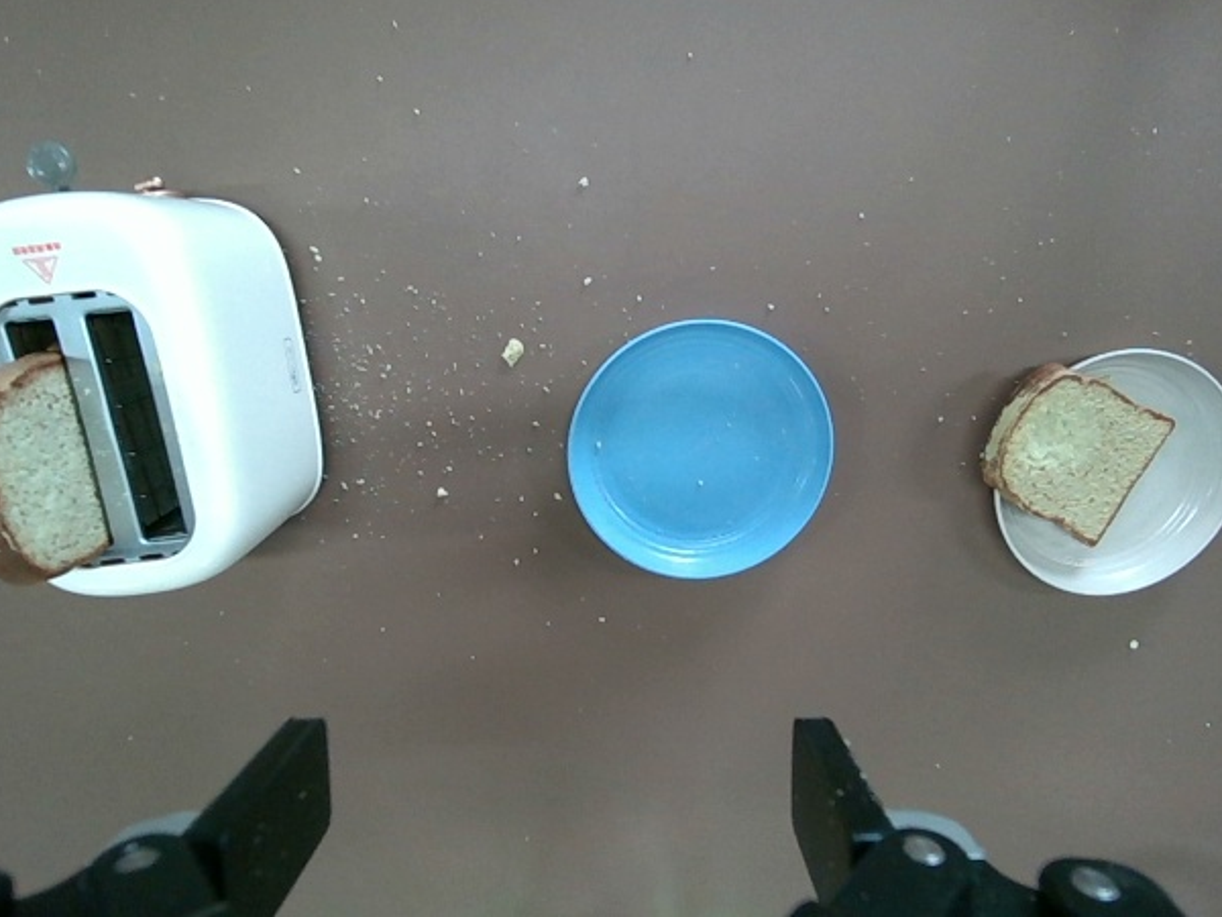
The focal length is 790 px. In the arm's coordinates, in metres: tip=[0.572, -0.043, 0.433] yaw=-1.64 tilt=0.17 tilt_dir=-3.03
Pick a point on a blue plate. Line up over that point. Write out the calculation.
Blue plate: at (699, 453)
Where the gripper would land: (581, 372)
Offset right in the image: about 0.089 m
Offset up in the image: about -0.063 m
Image right, in the arm's axes = (cos(yaw), sin(yaw)) = (cos(-1.64), sin(-1.64)) = (-0.069, -0.998)
Image up, in the arm's axes = (-sin(yaw), cos(yaw)) = (0.998, -0.069)
Move = offset right * image right + offset up * image up = 0.089 * (-0.069, -0.998) + (-0.063) * (0.998, -0.069) = (-0.069, -0.084) m
Target = tip + move = (0.572, -0.043) + (-0.069, -0.084) = (0.503, -0.127) m
Length of the move = sqrt((-0.069)^2 + (-0.084)^2) = 0.109 m
Lined up to begin with (within 0.02 m)? 0.109 >= 0.02, so no
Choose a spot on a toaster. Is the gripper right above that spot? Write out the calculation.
Toaster: at (161, 294)
Where the gripper would land: (581, 372)
Offset right in the image: about -0.216 m
Offset up in the image: about 0.075 m
Image right, in the arm's axes = (cos(yaw), sin(yaw)) = (cos(-1.64), sin(-1.64)) = (-0.069, -0.998)
Image up, in the arm's axes = (-sin(yaw), cos(yaw)) = (0.998, -0.069)
Move = offset right * image right + offset up * image up = -0.216 * (-0.069, -0.998) + 0.075 * (0.998, -0.069) = (0.090, 0.210) m
Target = tip + move = (0.572, -0.043) + (0.090, 0.210) = (0.662, 0.167) m
Length of the move = sqrt(0.090^2 + 0.210^2) = 0.228 m
Lined up (within 0.02 m)? 0.228 >= 0.02, so no
